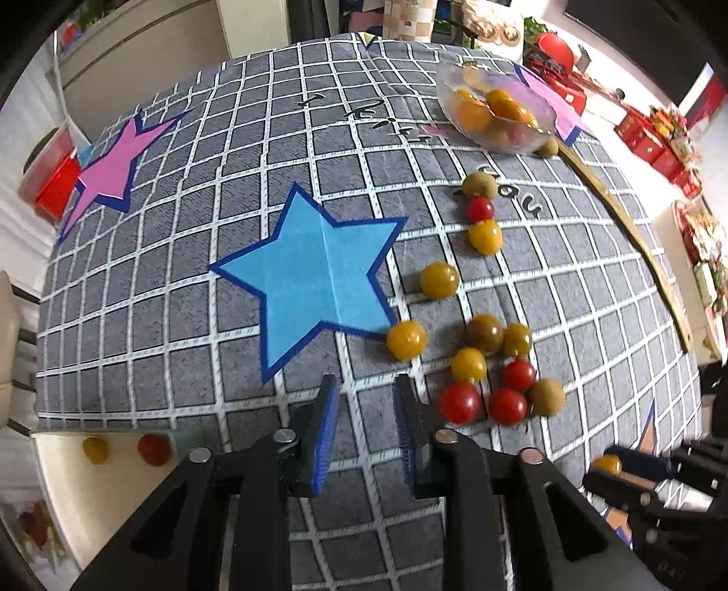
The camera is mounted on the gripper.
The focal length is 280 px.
### Measure the width of the yellow tomato from the image. (Unit: centimetres) Just the number.
2.3

### How far away from the viewer does the yellow tomato sit (centimetres)? Just the number.
14.5

